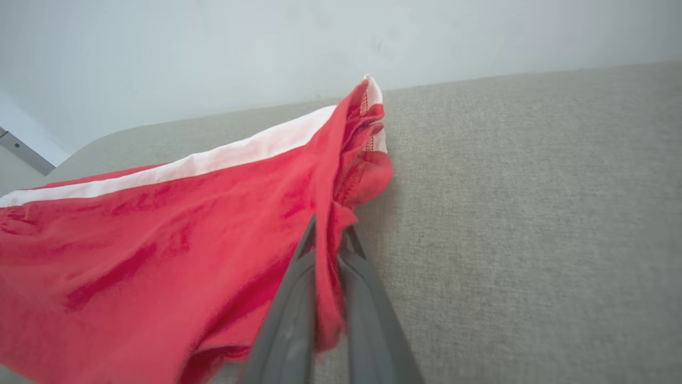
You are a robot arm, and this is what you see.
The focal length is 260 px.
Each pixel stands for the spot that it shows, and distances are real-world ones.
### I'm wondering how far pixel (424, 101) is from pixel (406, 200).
About 13.5 cm

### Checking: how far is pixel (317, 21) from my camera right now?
About 39.1 cm

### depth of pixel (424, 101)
About 25.3 cm

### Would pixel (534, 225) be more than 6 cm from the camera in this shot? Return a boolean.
True

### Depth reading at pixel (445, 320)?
About 12.1 cm

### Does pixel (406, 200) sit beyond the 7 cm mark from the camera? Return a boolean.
True

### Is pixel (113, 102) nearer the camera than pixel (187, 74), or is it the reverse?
Pixel (187, 74)

